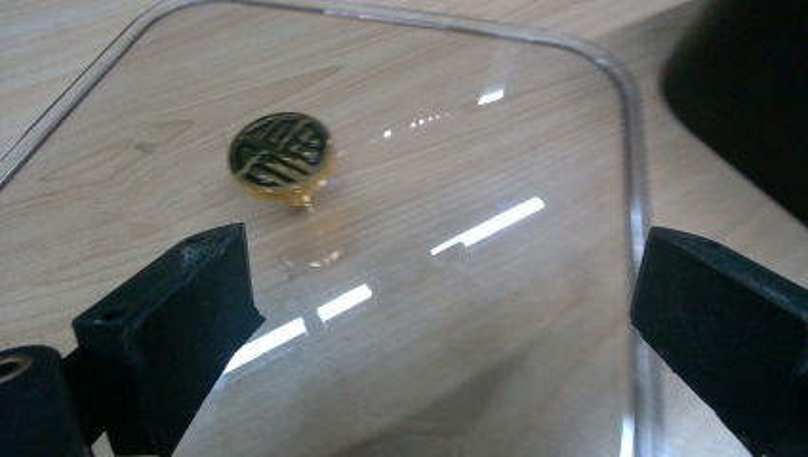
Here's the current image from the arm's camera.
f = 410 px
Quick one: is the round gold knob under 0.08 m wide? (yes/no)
Yes
